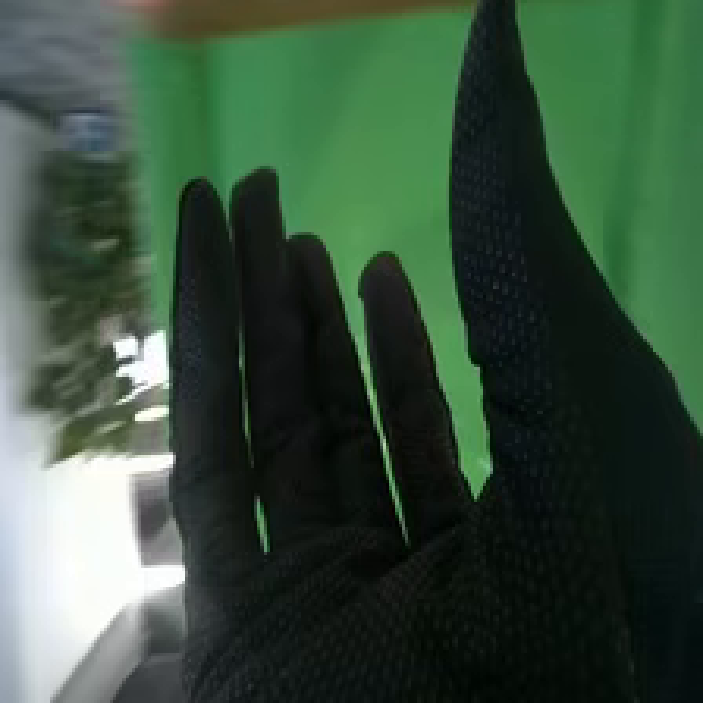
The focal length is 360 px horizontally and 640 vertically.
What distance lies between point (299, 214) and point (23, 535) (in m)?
2.87

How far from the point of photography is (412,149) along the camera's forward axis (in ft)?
1.39

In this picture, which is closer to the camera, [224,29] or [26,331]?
[224,29]

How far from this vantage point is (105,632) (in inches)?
108.90

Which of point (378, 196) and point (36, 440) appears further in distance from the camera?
point (36, 440)

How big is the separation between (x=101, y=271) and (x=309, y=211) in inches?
104.64

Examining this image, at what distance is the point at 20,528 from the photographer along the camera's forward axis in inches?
88.67

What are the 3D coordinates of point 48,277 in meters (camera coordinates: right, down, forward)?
(-2.073, -0.272, 2.378)

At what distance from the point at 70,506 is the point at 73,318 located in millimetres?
777

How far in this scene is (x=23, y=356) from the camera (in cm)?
227.1

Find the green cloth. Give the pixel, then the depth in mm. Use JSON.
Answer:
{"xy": [346, 127], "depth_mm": 428}

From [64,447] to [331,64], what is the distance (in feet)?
9.59

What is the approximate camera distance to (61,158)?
238.1 centimetres

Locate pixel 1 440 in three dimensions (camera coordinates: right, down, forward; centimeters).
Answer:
(-217.4, 31.8, 217.0)

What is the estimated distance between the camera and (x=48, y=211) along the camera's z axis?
2.37 metres

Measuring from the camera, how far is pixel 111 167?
95.88 inches

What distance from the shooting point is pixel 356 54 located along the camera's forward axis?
0.41m

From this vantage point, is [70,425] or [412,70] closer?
[412,70]
